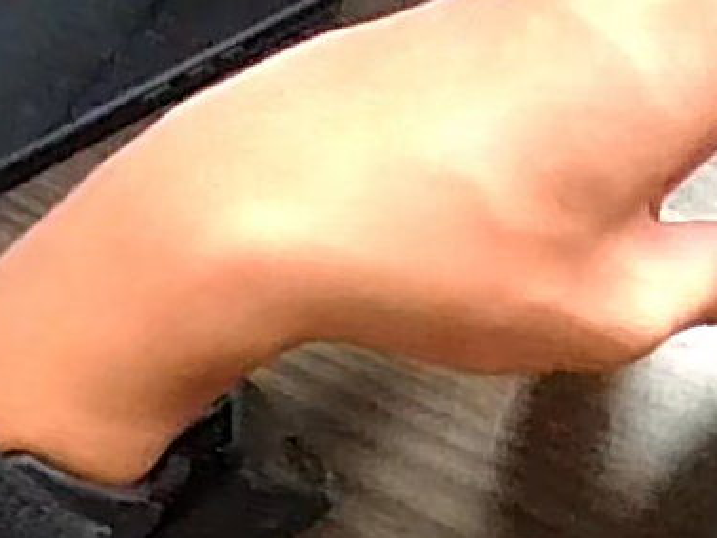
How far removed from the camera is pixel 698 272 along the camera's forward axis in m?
0.24

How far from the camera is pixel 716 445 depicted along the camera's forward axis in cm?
32.8

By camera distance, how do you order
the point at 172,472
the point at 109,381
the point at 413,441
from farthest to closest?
the point at 413,441
the point at 172,472
the point at 109,381

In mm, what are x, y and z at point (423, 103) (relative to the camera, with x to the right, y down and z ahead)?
(11, -28, 210)

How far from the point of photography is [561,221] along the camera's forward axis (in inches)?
8.39

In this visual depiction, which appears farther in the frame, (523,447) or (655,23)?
(523,447)

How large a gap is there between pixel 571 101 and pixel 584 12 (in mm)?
17

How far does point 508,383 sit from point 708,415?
52 millimetres

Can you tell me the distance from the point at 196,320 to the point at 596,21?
83 millimetres

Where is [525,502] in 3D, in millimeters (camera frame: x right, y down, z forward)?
(43, 60, 317)

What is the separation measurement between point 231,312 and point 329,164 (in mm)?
30

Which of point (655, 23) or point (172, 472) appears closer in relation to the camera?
point (655, 23)

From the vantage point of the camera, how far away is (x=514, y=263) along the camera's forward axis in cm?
21.2

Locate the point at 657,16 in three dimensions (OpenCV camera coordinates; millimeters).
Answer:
(49, -42, 211)

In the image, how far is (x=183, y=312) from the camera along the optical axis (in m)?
0.20

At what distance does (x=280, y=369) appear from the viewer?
32.9 centimetres

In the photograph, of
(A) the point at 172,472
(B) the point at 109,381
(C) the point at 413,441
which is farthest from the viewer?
(C) the point at 413,441

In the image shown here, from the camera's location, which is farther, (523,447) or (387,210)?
(523,447)

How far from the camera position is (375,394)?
1.084 ft

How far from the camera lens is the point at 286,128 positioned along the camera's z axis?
0.21 m

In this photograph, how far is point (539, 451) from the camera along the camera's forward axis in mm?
324

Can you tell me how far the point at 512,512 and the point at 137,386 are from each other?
0.14 m
